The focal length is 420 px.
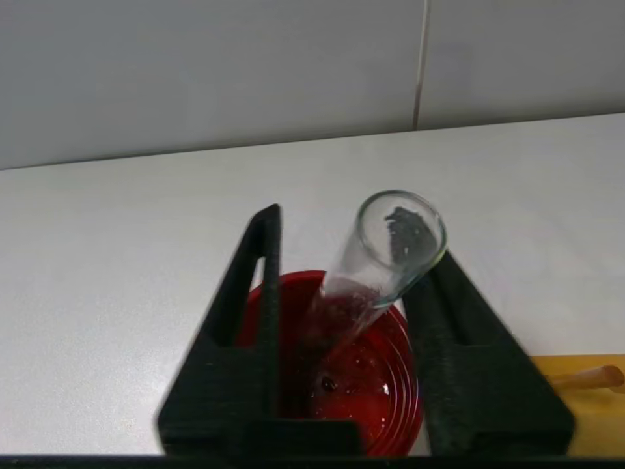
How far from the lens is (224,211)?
295 mm

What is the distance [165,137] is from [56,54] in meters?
0.088

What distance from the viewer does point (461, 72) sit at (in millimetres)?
259

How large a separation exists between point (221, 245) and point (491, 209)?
17.6cm

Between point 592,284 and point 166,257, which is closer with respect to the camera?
point 592,284

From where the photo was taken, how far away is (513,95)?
0.276 meters

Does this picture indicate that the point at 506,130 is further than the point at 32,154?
No

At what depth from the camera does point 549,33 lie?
23.4 cm

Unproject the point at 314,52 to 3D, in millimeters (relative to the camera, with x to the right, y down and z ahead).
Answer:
(1, -107, 245)

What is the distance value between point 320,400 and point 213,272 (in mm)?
108

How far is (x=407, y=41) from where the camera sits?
238 mm

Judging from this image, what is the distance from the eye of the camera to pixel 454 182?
0.277 metres

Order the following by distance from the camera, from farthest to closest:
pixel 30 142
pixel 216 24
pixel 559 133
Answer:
pixel 30 142 > pixel 559 133 > pixel 216 24

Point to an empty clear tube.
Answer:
[388, 253]

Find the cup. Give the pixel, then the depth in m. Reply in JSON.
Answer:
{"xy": [369, 385], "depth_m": 0.223}

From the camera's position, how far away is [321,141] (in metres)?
0.306

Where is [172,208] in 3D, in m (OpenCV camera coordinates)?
(-0.102, -0.019, 0.303)

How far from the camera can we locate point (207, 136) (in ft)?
1.025

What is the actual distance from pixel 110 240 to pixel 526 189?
0.936 ft
